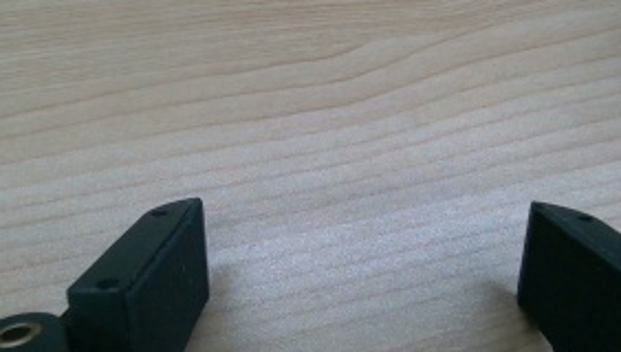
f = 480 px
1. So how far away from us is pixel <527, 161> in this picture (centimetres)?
12.8 cm
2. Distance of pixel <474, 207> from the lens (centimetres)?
12.1 cm
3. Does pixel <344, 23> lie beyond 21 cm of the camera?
no
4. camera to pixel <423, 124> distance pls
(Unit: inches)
5.3 in
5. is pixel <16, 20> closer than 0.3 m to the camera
yes
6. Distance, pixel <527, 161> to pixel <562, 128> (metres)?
0.017 m
